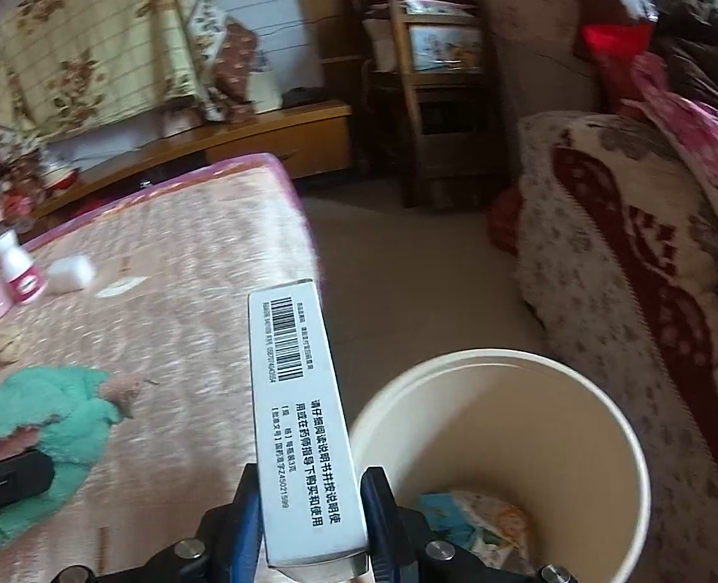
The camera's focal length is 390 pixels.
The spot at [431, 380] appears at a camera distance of 0.355 metres.
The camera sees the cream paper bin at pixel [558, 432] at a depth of 0.344 metres.
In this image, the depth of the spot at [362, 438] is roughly 0.307 metres.
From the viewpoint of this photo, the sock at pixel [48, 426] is 0.114 metres away.
